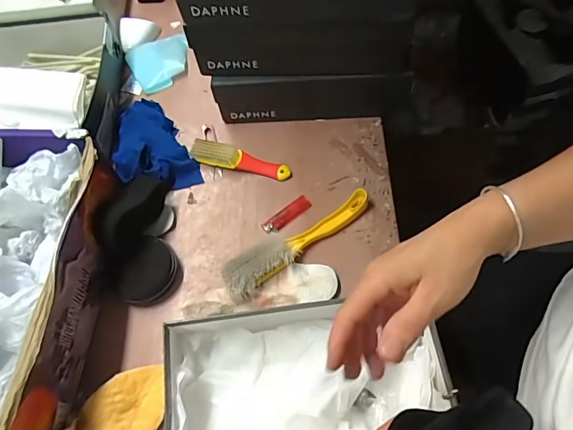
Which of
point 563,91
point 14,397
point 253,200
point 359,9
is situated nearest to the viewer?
point 14,397

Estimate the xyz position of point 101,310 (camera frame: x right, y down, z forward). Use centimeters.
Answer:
(-25.5, 13.2, 59.6)

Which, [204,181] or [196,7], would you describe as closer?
[196,7]

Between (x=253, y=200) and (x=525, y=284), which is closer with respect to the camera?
(x=525, y=284)

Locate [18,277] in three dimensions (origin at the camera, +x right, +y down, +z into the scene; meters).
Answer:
(-0.302, 0.070, 0.487)

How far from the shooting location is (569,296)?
388mm

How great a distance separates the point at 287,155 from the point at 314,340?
29.4cm

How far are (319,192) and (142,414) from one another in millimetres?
377

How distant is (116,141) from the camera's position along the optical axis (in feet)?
2.263

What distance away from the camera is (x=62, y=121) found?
70.4 cm

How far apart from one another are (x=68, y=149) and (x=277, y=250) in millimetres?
287

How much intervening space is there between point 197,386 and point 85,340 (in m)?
0.156

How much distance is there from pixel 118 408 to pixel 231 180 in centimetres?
34.5

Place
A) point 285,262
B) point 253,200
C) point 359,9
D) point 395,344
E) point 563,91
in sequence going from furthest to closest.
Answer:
point 563,91, point 253,200, point 285,262, point 359,9, point 395,344

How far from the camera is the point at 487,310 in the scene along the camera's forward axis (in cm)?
47.5

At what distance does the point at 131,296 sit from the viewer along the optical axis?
1.882 ft

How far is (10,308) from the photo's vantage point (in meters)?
0.450

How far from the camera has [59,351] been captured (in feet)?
1.590

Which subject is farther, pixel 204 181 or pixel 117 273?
pixel 204 181

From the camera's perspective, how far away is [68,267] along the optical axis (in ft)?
1.612

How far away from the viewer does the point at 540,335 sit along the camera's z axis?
0.390 meters

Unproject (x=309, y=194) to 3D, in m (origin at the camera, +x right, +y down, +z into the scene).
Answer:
(0.034, -0.030, 0.650)

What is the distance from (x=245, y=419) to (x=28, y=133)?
1.406ft
